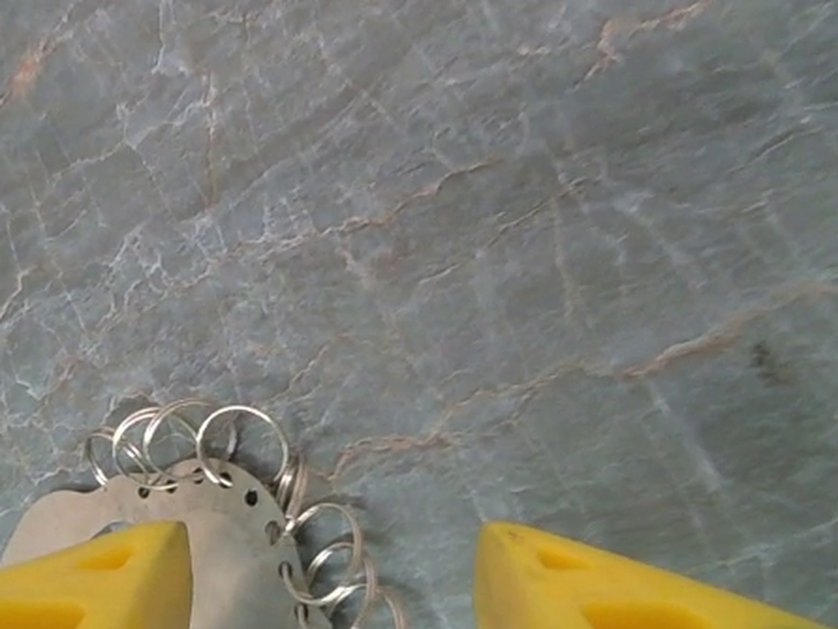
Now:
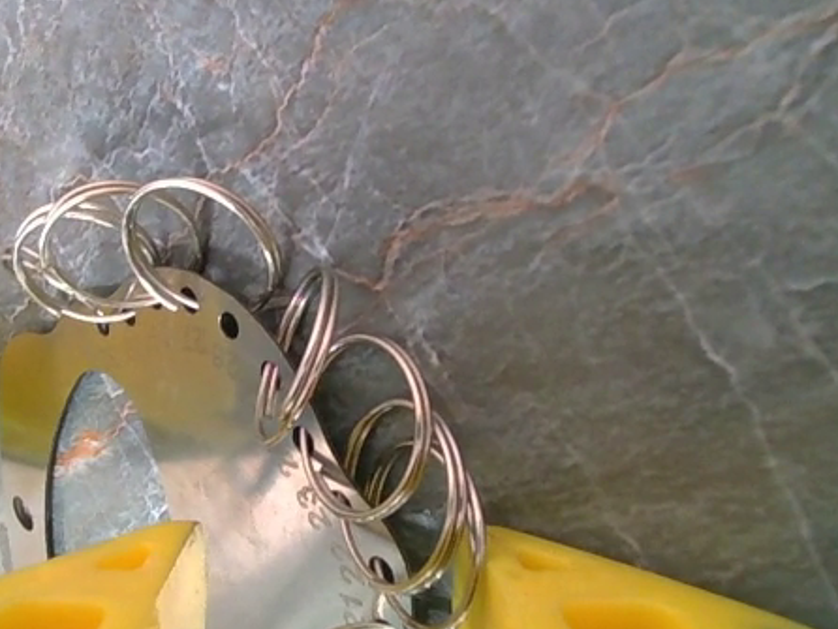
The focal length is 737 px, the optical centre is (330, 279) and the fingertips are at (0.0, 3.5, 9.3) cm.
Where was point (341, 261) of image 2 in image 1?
[311, 463]
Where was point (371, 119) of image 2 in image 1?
[342, 393]
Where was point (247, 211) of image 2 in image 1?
[280, 429]
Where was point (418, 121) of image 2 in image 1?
[365, 398]
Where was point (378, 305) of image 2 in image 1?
[329, 488]
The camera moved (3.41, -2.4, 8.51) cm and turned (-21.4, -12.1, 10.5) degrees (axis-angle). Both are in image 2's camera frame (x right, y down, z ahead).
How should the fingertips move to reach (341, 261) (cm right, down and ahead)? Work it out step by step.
Same point in image 1: (311, 463)
Lens distortion: small
With the camera's turn undone = (311, 463) rotated by (21.4, 12.1, -10.5) degrees = (477, 171)
Parallax in x = 477 - 341 = 136 px
Pixels from centre = 477 - 330 = 147 px
Depth = (focal length * move right - pixels from centre * move ahead) / parallax = (737 * 3.41 - 147 * 8.51) / 136 = (2513.17 - 1250.97) / 136 = 1262.2 / 136 = 9.3 cm
Right of the camera = (x - centre x) * depth / focal length = (341 - 330) * 9.3 / 737 = 0.1 cm
Down from the camera = (y - centre y) * depth / focal length = (261 - 279) * 9.3 / 737 = -0.2 cm
From the fingertips = (right, down, depth) - fingertips = (0.1, -0.2, 9.3) - (0.0, 3.5, 9.3) = (0.1, -3.7, 0.0) cm
Between the fingers? no
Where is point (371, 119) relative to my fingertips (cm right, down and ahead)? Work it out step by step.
Same point in image 1: (342, 393)
Lens distortion: small
With the camera's turn undone = (342, 393) rotated by (21.4, 12.1, -10.5) degrees = (498, 95)
Parallax in x = 498 - 371 = 127 px
Pixels from centre = 498 - 330 = 168 px
Depth = (focal length * move right - pixels from centre * move ahead) / parallax = (737 * 3.41 - 168 * 8.51) / 127 = (2513.17 - 1429.68) / 127 = 1083.49 / 127 = 8.5 cm
Right of the camera = (x - centre x) * depth / focal length = (371 - 330) * 8.5 / 737 = 0.5 cm
Down from the camera = (y - centre y) * depth / focal length = (119 - 279) * 8.5 / 737 = -1.8 cm
From the fingertips = (right, down, depth) - fingertips = (0.5, -1.8, 8.5) - (0.0, 3.5, 9.3) = (0.5, -5.3, -0.8) cm
Between the fingers? no
